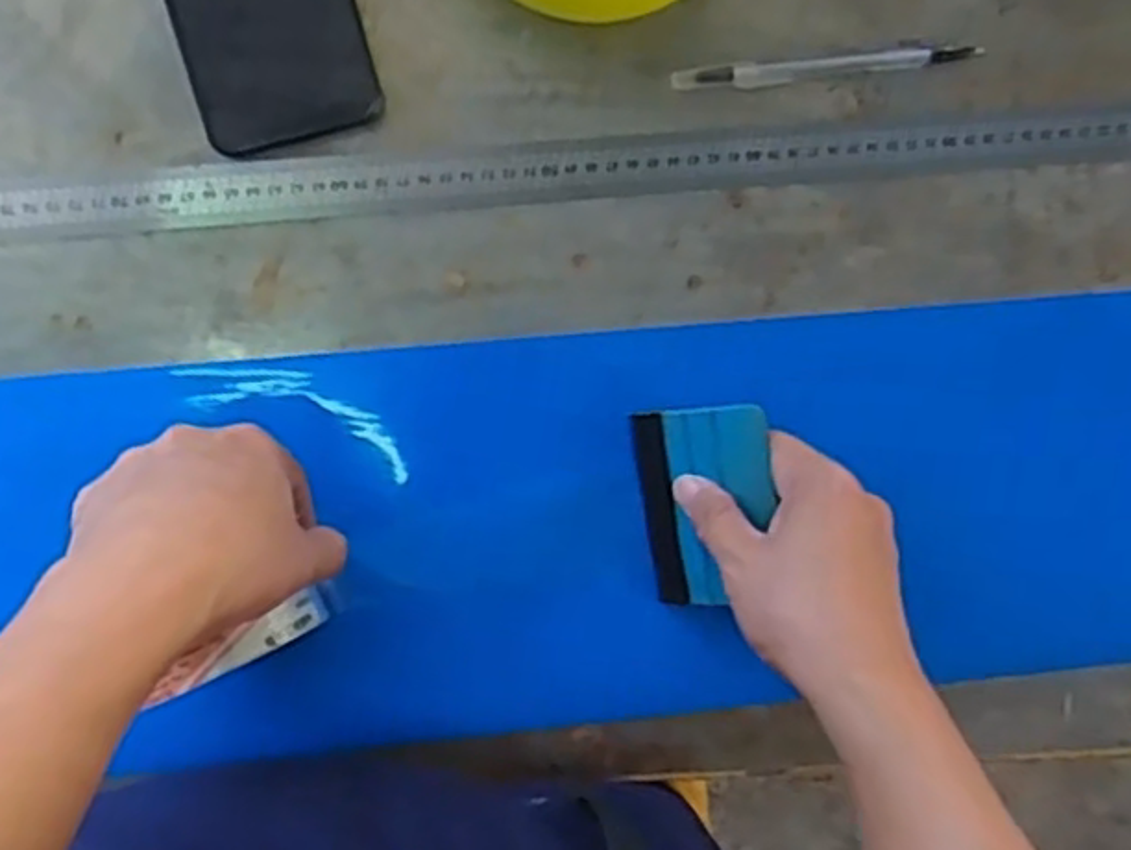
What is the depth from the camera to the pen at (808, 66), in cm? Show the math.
Opposite edges: (670, 84), (984, 52)
Actual size parallel to the image plane ≈ 15.2 cm
Size in pixels = √((984 - 670)² + (84 - 52)²) = 316 px
Focal length ≈ 1120 px
Distance from the camera = focal length × actual size / size in pixels = 1120 × 15.2 / 316 = 53.9 cm
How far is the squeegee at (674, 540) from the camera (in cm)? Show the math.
Opposite edges: (708, 406), (708, 607)
Actual size parallel to the image plane ≈ 9.6 cm
Size in pixels = 607 - 406 = 201 px
Distance from the camera = focal length × actual size / size in pixels = 1120 × 9.6 / 201 = 53.5 cm
